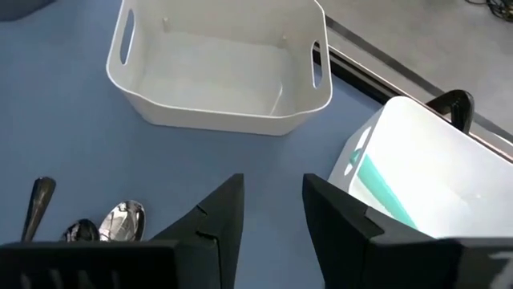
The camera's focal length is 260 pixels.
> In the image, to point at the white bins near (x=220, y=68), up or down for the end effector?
Up.
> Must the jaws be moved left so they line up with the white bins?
Yes.
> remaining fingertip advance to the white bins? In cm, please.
23.3 cm.
